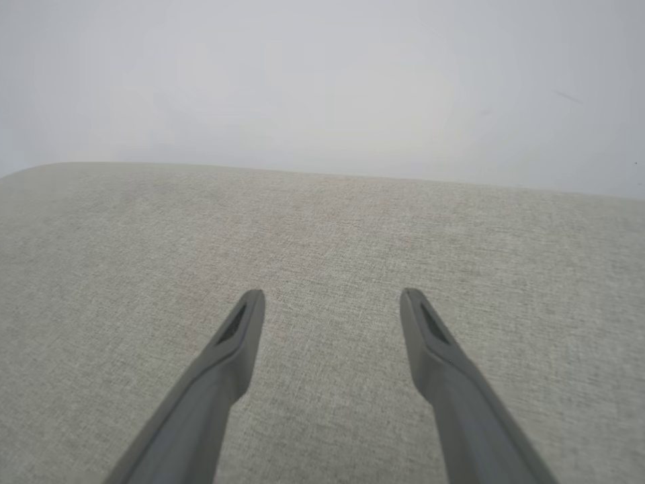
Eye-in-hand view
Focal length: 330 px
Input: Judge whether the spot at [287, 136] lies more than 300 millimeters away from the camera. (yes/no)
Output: Yes
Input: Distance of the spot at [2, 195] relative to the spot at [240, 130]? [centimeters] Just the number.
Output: 30.1
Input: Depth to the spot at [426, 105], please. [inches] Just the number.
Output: 14.7
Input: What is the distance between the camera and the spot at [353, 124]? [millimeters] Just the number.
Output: 417
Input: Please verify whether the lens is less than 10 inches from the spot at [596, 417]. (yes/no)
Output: Yes
